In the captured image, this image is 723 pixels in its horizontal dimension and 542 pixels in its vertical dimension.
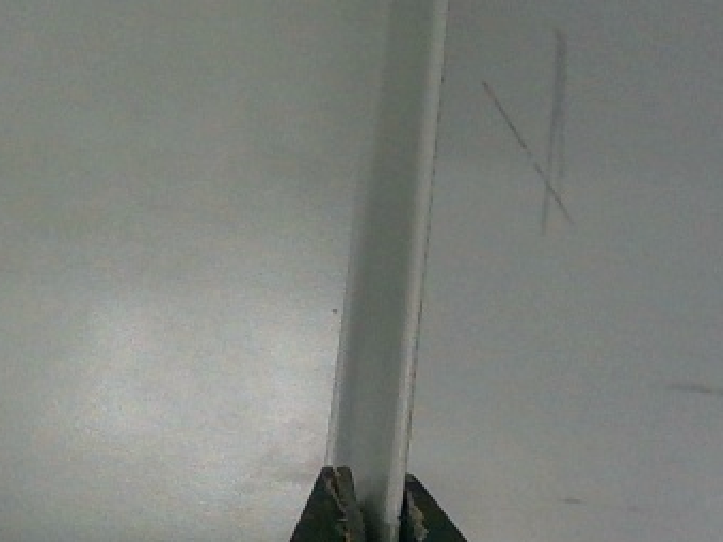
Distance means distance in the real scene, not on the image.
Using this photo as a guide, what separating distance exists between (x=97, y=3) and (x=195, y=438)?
72mm

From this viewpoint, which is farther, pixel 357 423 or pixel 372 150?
pixel 372 150

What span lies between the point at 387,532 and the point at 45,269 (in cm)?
5.7

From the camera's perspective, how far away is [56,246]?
0.111 meters

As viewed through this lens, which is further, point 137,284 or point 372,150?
point 372,150

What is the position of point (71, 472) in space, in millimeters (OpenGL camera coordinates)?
(-39, -27, -109)

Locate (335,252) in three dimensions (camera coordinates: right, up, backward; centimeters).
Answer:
(-0.4, 0.3, -13.2)

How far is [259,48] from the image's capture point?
0.421ft

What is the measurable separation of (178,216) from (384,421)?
4.0 centimetres

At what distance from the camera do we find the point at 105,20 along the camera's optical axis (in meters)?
0.132

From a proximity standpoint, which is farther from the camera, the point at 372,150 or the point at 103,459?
the point at 372,150

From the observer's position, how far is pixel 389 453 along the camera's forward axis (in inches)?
3.93

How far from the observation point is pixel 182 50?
12.8cm

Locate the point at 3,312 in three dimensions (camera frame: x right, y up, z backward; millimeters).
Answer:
(-48, -6, -109)

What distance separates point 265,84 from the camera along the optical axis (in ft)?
0.414

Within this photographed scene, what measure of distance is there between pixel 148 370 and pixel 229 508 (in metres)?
0.021

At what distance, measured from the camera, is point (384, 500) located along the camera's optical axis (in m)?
0.091

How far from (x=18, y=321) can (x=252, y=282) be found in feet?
0.107

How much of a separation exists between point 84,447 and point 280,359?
0.098ft

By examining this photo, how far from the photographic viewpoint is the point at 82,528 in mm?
109

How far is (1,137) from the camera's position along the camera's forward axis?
0.124 meters
